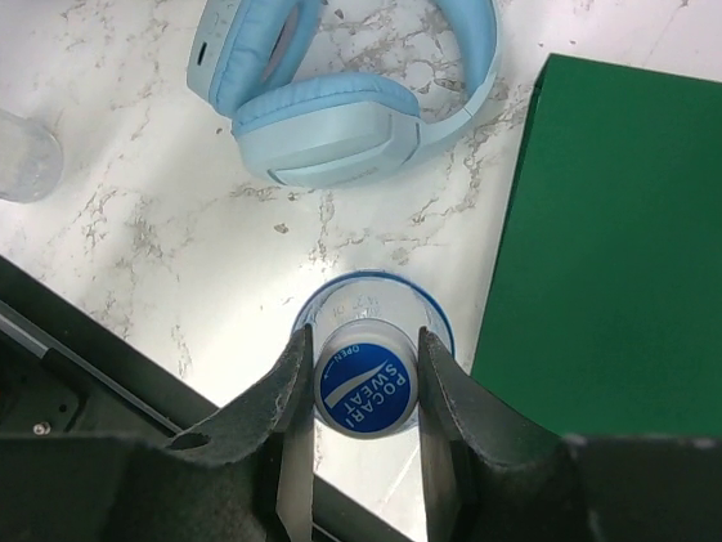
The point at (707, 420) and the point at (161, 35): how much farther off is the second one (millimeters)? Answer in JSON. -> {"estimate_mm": 106}
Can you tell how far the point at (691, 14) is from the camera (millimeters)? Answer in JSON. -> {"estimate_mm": 355}
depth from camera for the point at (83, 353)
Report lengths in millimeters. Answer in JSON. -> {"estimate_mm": 405}
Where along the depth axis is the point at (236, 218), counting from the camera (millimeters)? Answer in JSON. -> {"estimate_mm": 391}
